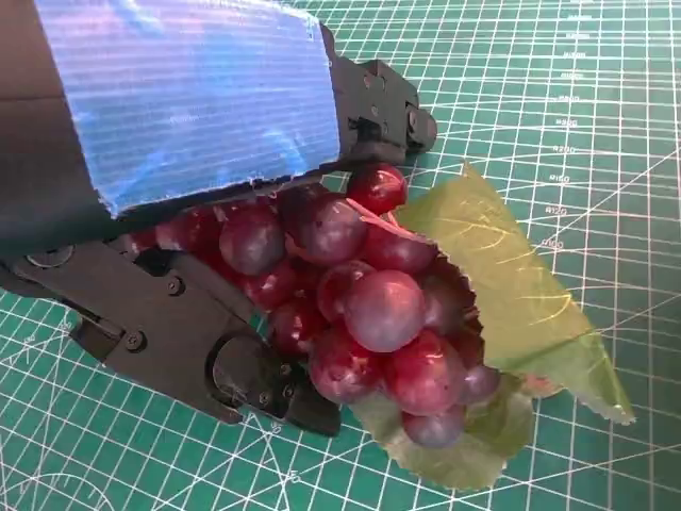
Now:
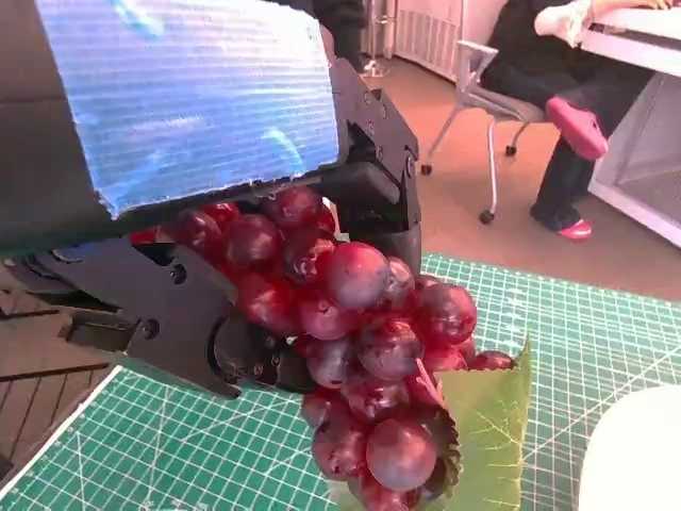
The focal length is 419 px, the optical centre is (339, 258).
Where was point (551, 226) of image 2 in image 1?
out of view
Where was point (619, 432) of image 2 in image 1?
out of view
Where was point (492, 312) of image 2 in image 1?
[543, 21]
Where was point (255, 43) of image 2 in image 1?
moved
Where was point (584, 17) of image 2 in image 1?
out of view
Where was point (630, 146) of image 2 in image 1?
out of view
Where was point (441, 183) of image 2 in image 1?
out of view
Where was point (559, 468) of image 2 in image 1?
[659, 209]
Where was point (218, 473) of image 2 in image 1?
hidden
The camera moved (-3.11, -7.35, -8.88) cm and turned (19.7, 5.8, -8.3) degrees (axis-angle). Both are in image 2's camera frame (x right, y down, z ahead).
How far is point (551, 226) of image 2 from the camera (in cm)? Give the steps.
Same point in image 1: out of view, so can't triangulate
Depth ≈ 181.1 cm
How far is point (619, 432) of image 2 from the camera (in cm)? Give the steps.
Same point in image 1: out of view, so can't triangulate
Depth ≈ 21.1 cm
